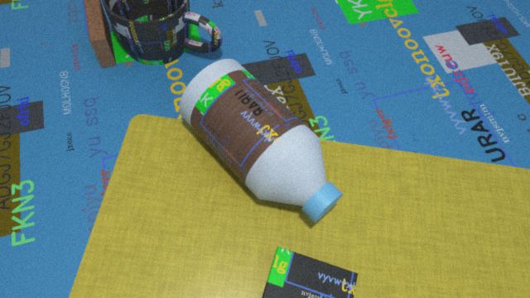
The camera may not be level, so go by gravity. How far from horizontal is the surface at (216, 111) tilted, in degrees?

38

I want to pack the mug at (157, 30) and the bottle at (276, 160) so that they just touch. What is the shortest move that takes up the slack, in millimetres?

39

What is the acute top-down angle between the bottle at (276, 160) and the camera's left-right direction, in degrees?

48

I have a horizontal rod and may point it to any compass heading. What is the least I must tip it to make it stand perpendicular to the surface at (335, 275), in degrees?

90

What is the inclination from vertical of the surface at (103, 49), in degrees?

0

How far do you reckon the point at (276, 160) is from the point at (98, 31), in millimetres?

209

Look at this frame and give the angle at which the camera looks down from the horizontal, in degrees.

61

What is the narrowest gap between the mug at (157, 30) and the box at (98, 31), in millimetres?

6

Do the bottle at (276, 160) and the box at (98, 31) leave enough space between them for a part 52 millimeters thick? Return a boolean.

true

